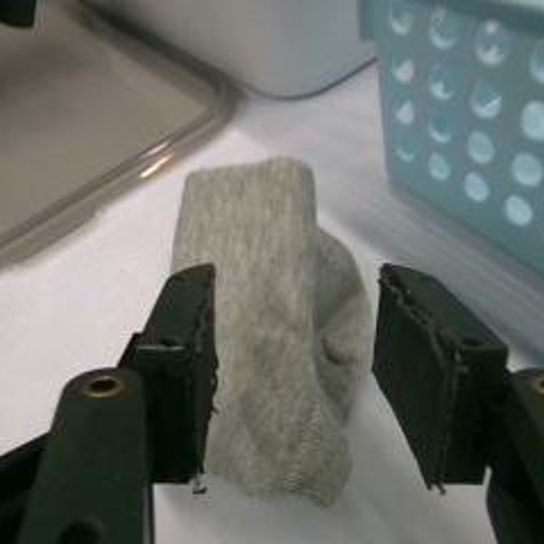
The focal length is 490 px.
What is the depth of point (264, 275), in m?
0.120
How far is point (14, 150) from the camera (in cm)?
26.9
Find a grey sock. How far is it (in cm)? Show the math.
Position in the image: (282, 341)
Endpoints: (249, 163), (306, 496)
Apparent span = √((306 - 249)² + (496 - 163)²) = 338 px
Real span ≈ 8.2 cm
Distance = focal length × real span / apparent span = 490 × 8.2 / 338 = 11.9 cm
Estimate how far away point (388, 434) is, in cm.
13.2
